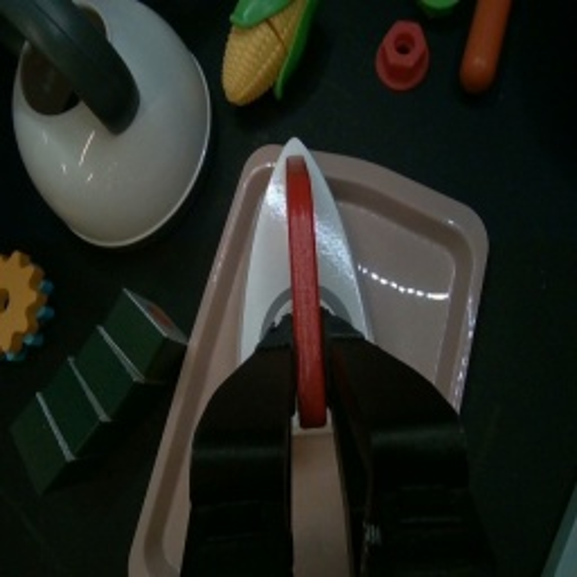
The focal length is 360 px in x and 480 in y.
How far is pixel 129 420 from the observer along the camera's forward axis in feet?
0.667

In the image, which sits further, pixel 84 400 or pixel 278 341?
pixel 84 400

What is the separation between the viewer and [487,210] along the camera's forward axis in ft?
0.657

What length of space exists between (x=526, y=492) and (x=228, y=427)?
173 millimetres

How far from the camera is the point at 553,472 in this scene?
17.4 cm

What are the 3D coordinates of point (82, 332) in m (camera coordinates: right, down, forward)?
(-0.138, 0.023, 0.233)

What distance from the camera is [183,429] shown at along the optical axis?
0.677 ft

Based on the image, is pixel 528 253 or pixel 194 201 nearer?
pixel 528 253

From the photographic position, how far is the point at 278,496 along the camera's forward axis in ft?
0.231

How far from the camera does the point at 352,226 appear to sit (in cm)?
21.3

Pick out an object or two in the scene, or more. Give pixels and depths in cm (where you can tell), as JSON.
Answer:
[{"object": "dark green ridged block", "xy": [91, 395], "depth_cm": 18.9}, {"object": "toy carrot", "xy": [485, 39], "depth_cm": 20.1}, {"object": "iron", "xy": [305, 249]}, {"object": "toy corn cob", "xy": [271, 46], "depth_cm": 21.1}, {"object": "white kettle", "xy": [100, 125], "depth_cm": 18.4}, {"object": "pink plate", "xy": [215, 339], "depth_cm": 21.4}]

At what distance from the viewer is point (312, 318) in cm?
11.2

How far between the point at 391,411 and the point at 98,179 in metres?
0.187

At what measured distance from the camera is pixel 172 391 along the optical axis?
0.215 metres

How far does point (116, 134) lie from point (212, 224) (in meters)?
0.068

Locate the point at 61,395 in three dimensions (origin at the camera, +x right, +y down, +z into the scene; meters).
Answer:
(-0.125, 0.044, 0.191)
